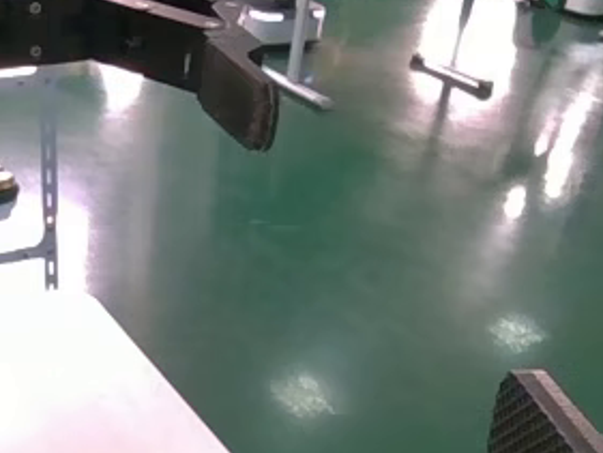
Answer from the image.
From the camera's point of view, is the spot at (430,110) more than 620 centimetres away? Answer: no
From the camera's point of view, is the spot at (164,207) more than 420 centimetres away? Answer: no
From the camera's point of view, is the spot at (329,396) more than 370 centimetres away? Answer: no
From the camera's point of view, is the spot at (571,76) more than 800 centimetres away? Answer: no
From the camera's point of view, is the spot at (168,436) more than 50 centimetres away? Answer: yes
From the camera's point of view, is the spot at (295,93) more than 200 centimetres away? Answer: yes
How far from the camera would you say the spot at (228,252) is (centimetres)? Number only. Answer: 274
